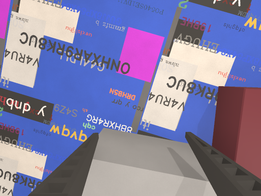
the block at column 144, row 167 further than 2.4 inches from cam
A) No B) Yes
B)
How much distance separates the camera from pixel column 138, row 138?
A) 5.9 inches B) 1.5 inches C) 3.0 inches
A)
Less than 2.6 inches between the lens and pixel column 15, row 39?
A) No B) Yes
A)
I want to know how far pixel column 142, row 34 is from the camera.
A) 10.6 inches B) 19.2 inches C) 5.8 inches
C)
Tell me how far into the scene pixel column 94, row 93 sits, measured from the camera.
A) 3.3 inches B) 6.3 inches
B)
